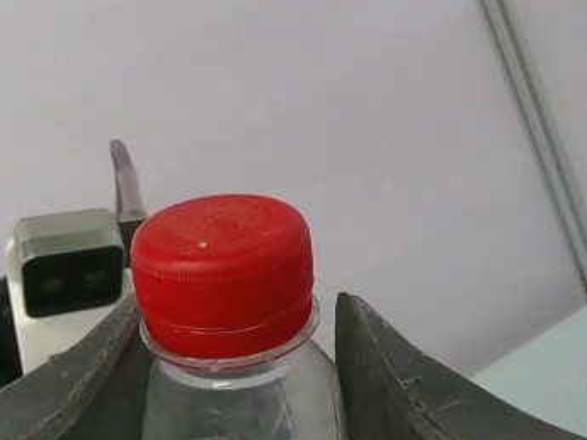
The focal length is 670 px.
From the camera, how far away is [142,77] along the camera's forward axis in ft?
2.586

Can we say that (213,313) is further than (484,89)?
No

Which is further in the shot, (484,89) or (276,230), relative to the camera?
(484,89)

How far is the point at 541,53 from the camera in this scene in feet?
2.915

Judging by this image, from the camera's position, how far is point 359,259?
0.911 metres

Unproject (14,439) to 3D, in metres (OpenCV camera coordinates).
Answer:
(-0.031, 0.024, 0.070)

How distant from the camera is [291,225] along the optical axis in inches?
4.59

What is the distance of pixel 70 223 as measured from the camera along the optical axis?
27.6 centimetres

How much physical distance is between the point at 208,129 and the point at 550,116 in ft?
1.545

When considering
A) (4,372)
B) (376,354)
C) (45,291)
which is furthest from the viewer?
(4,372)

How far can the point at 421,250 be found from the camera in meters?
0.937

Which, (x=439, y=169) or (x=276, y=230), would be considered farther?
(x=439, y=169)

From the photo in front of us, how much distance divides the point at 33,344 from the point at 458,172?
29.53 inches

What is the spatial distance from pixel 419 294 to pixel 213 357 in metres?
0.859

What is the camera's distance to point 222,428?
11.4 centimetres

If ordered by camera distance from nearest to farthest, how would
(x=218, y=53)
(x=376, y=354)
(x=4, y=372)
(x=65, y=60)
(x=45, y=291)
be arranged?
(x=376, y=354) → (x=45, y=291) → (x=4, y=372) → (x=65, y=60) → (x=218, y=53)

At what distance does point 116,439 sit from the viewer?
0.102 metres

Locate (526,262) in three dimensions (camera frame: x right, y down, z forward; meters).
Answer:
(0.338, 0.063, 0.990)

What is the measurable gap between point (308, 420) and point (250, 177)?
0.739 meters

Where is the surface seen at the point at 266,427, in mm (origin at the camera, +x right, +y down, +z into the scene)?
(-5, 36, 115)

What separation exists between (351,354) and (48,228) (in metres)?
0.186

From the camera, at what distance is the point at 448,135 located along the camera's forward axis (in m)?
0.923
